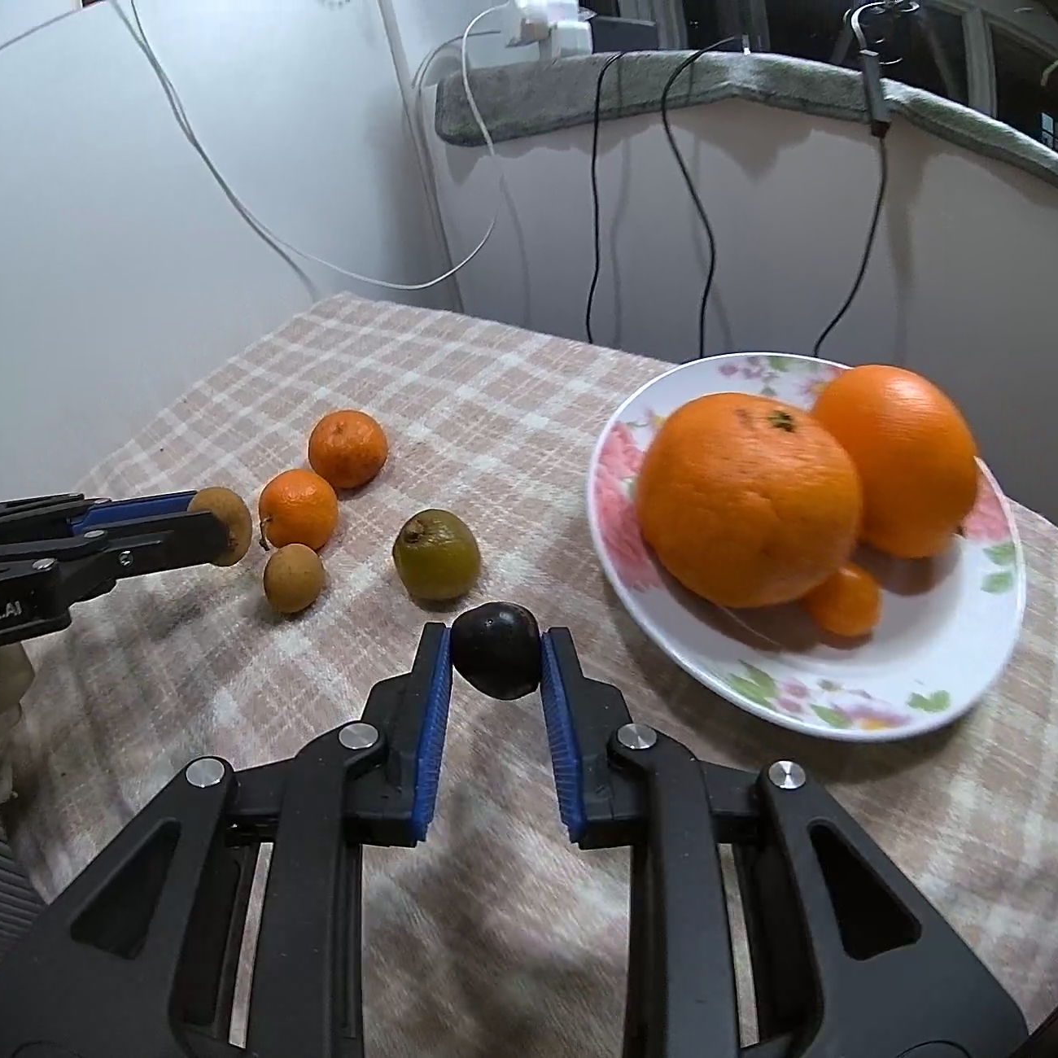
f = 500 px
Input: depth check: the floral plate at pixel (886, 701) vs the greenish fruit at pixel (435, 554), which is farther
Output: The greenish fruit.
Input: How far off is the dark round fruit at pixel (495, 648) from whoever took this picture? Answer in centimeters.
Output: 11 centimeters.
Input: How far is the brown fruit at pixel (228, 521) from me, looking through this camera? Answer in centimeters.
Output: 16 centimeters.
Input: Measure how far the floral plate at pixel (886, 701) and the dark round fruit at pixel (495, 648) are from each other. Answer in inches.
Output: 4 inches.
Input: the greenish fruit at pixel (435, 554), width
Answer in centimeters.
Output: 3 centimeters.
